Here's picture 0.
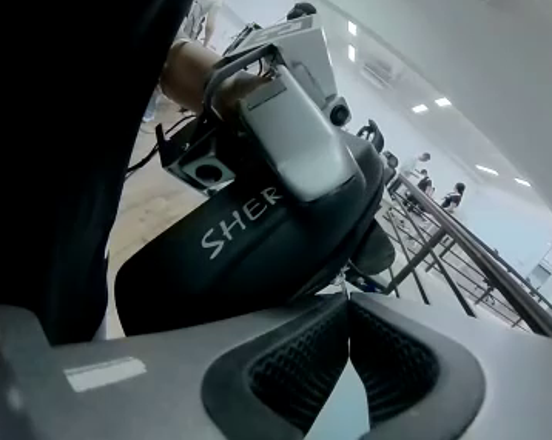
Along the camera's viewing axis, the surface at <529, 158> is 1.95 m out.
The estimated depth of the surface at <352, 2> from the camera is 2.06 m.
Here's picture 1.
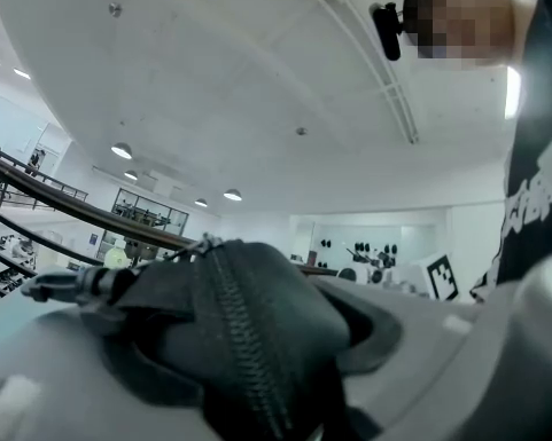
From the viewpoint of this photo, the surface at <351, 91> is 2.28 m away.
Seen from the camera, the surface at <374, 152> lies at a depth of 3.41 m.
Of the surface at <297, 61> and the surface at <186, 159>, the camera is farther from the surface at <186, 159>.
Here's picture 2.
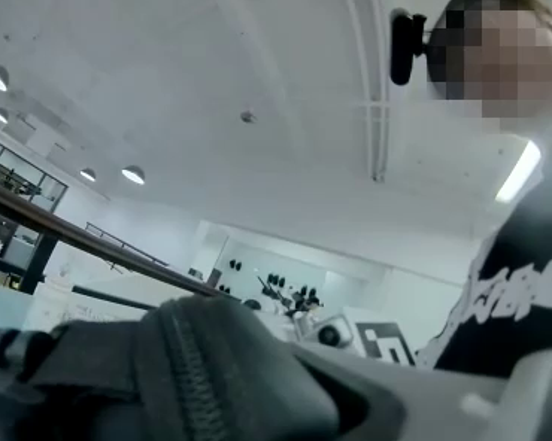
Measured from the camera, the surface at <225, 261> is 5.68 m away.
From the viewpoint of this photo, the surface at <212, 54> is 2.60 m away.
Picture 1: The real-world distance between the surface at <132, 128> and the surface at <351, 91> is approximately 5.60 m.
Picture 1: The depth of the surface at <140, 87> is 2.28 m.
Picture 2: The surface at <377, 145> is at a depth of 3.15 m.
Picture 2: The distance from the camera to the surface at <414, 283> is 3.11 m.
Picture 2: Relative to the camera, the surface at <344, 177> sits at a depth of 3.99 m.
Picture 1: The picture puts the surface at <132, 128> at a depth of 3.52 m.
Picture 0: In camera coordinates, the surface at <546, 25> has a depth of 0.80 m.
